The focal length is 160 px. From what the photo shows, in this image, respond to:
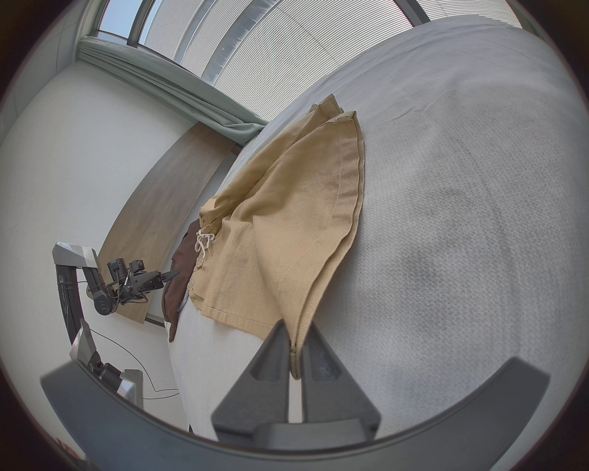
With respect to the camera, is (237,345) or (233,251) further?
(233,251)

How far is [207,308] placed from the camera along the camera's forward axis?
0.555 feet

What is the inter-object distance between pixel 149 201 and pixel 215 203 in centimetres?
85.0

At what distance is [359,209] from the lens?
10.8 cm

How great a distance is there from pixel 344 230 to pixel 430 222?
0.05 meters

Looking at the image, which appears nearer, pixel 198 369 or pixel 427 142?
pixel 427 142

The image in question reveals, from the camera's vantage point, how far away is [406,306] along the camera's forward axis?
6.4 cm

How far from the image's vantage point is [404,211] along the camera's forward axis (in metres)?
0.09

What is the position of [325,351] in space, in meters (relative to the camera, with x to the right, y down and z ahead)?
(0.014, 0.051, 0.060)

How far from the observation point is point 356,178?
0.393 feet

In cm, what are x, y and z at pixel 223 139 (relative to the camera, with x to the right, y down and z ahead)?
(-60.0, -82.0, 116.9)

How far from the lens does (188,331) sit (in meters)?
0.28

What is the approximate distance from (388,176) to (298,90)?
4.028 ft

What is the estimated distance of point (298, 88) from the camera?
0.85m

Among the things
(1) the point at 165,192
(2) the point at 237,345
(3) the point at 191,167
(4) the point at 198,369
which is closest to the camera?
(2) the point at 237,345

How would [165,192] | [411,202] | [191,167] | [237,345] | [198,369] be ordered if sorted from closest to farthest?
1. [411,202]
2. [237,345]
3. [198,369]
4. [165,192]
5. [191,167]

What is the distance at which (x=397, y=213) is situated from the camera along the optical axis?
0.291 feet

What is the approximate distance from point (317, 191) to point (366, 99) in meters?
0.18

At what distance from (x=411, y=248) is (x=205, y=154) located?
138.9 cm

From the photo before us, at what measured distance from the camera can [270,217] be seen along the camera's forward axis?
0.19 m

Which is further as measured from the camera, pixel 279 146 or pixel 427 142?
pixel 279 146

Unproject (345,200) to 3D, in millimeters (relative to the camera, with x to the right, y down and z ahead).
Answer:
(40, -28, 120)

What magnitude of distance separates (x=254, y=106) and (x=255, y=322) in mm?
1392
